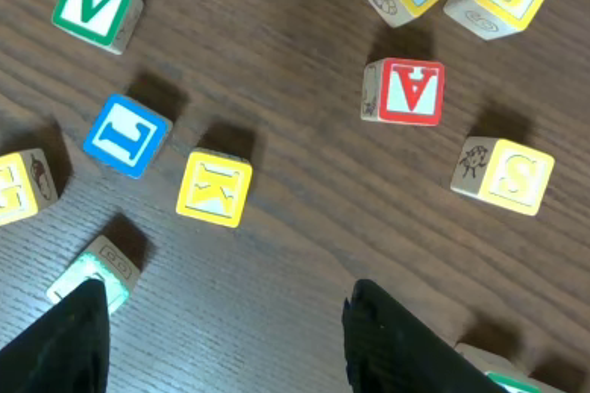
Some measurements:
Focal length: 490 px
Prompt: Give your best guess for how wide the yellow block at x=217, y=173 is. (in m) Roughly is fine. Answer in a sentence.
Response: The width across the yellow block at x=217, y=173 works out to 0.03 meters.

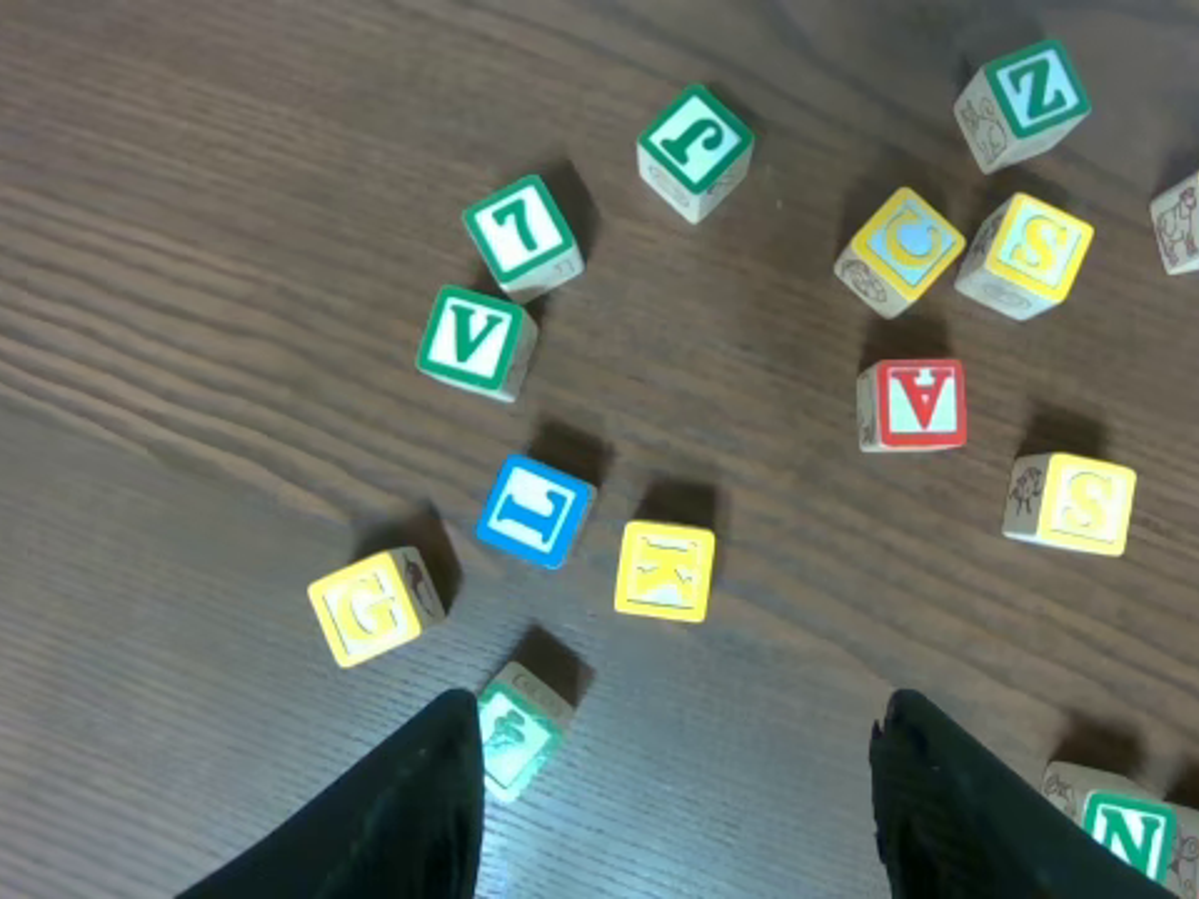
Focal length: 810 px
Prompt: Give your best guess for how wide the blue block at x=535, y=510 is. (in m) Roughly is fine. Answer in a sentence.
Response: The width across the blue block at x=535, y=510 works out to 0.03 meters.

